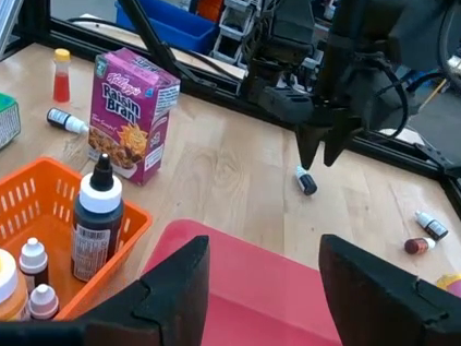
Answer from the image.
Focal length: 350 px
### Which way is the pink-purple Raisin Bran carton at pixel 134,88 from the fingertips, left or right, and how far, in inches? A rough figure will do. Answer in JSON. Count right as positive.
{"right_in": -4}

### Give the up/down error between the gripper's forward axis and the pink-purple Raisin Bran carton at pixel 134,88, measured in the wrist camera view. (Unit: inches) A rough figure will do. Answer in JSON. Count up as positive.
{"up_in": 1}

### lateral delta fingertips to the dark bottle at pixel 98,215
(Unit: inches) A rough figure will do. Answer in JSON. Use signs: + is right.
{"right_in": -4}

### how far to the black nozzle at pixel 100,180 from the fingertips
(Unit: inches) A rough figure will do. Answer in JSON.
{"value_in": 6}

